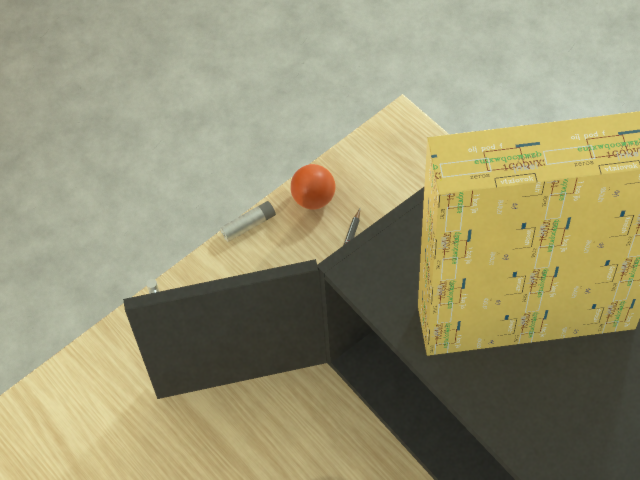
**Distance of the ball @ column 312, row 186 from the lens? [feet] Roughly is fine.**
5

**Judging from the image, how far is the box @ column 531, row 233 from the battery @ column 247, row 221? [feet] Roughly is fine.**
2

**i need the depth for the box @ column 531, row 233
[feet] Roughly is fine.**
4

